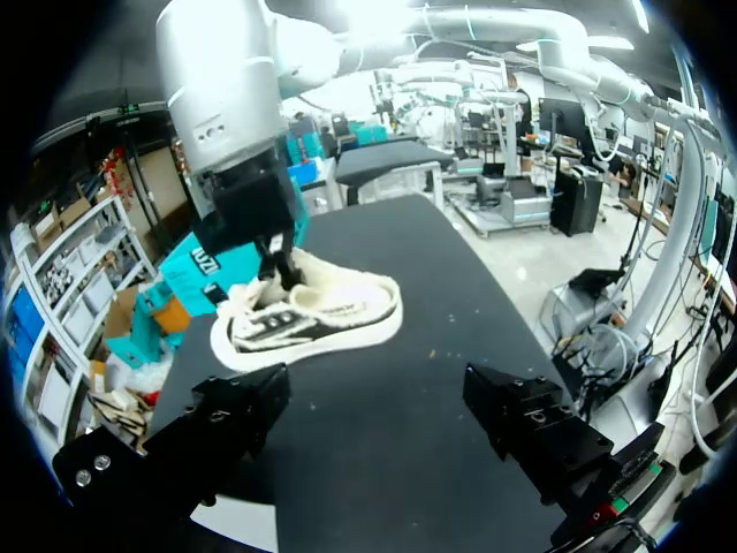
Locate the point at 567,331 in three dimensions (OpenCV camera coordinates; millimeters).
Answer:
(816, 205, 780)

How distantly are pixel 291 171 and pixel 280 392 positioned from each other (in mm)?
1619

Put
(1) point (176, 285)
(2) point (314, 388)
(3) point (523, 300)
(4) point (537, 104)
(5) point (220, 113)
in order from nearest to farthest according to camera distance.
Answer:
(5) point (220, 113)
(2) point (314, 388)
(1) point (176, 285)
(3) point (523, 300)
(4) point (537, 104)

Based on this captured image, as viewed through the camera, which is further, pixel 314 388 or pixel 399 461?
pixel 314 388

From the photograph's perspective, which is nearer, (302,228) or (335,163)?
(302,228)

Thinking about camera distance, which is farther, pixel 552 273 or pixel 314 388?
pixel 552 273

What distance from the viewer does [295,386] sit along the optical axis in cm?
30.7

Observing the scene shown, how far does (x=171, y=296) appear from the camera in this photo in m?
1.19

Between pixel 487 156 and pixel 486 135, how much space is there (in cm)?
40.5

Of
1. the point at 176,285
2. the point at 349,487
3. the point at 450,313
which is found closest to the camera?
the point at 349,487

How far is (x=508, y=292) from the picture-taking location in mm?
1321

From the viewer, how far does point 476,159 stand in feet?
9.20

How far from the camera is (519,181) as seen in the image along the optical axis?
1620mm

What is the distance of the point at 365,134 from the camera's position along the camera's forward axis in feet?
8.11

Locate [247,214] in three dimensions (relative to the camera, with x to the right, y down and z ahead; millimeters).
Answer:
(-110, -59, 185)

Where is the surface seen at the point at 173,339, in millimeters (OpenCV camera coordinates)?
(-1419, 399, 1250)

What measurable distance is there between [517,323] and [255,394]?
13.91 inches

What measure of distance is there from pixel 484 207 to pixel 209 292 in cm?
225.2

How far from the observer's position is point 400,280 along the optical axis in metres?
0.45

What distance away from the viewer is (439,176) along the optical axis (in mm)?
1330

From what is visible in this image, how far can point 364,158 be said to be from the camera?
162.1 cm

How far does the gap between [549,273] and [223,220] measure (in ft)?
5.82

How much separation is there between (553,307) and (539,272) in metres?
0.65
